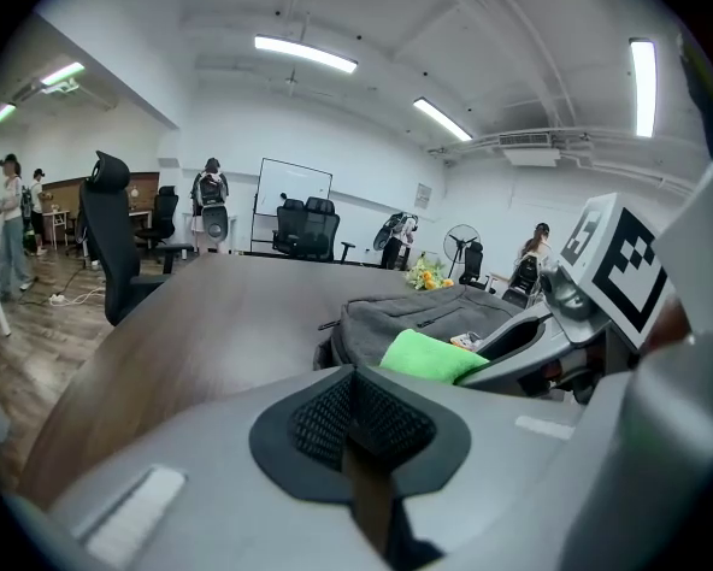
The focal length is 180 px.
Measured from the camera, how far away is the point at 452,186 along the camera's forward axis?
3797 mm

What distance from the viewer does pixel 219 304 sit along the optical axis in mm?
286

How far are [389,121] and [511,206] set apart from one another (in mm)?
2819

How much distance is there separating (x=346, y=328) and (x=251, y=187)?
334.4 cm

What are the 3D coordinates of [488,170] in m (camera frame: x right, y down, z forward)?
(2.813, -2.410, 2.959)

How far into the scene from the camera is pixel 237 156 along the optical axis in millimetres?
2183

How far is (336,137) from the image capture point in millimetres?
2674

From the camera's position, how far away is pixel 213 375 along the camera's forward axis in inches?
6.28

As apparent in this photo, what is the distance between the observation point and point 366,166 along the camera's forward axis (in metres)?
3.110

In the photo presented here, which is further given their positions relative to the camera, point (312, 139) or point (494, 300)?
point (312, 139)

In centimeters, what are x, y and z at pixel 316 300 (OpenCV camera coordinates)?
(-9.0, 3.4, 40.0)

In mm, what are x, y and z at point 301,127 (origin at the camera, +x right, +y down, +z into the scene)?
(-911, -2668, 2378)

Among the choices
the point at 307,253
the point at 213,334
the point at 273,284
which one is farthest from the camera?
the point at 307,253

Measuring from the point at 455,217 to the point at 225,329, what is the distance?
15.237ft

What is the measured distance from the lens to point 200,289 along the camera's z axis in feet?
1.012

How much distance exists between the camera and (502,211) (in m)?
2.817

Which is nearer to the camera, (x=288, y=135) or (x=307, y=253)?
(x=307, y=253)

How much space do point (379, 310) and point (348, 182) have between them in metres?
3.435

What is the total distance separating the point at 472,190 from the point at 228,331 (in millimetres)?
4679

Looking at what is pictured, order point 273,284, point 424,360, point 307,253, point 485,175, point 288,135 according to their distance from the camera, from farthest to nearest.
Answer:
point 485,175 → point 288,135 → point 307,253 → point 273,284 → point 424,360

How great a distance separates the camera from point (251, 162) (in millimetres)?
2318

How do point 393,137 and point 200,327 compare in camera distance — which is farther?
point 393,137

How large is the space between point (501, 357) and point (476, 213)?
14.178ft
